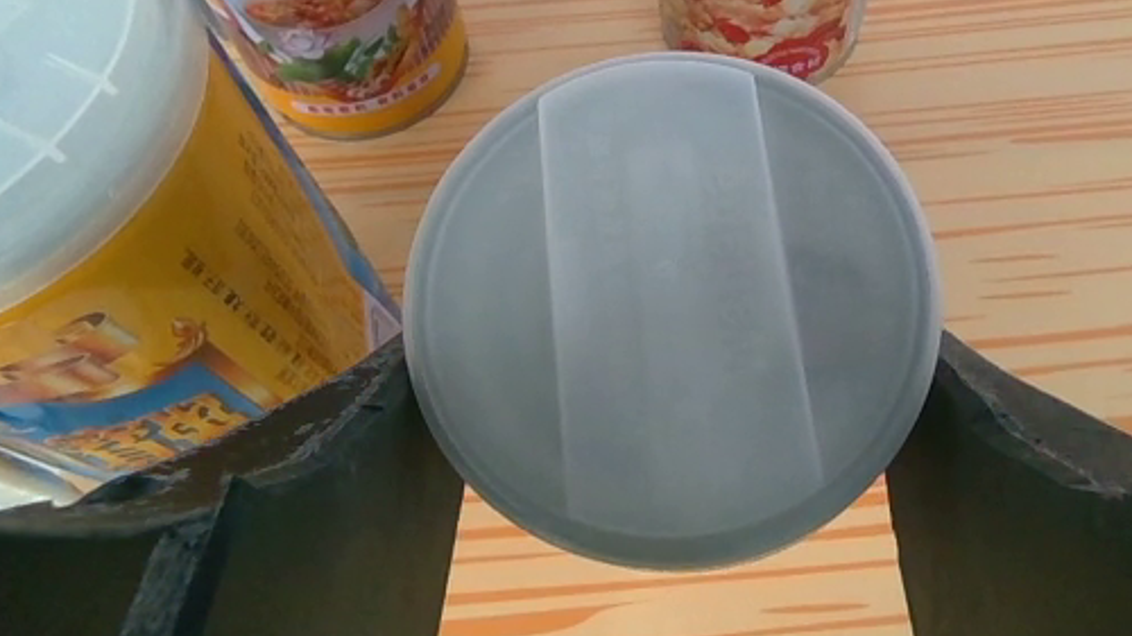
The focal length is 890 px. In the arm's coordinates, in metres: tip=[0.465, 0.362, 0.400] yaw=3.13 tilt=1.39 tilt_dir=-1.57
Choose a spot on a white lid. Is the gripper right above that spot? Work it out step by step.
White lid: pixel (673, 318)
Where the gripper would land: (677, 321)
Gap right in the image: about 0.003 m
Gap up in the image: about -0.016 m
Image right, in the arm's axes = (cos(yaw), sin(yaw)) = (cos(3.13), sin(3.13)) = (-1.000, 0.012)
Image up, in the arm's axes = (-sin(yaw), cos(yaw)) = (-0.012, -1.000)
Move = gap right * image right + gap up * image up = 0.003 * (-1.000, 0.012) + (-0.016) * (-0.012, -1.000) = (-0.003, 0.016) m
Target = tip + move = (0.465, 0.362) + (-0.003, 0.016) = (0.462, 0.378) m
Length of the move = sqrt((-0.003)^2 + 0.016^2) = 0.016 m
Lined up (within 0.02 m)? 0.016 < 0.02, so yes
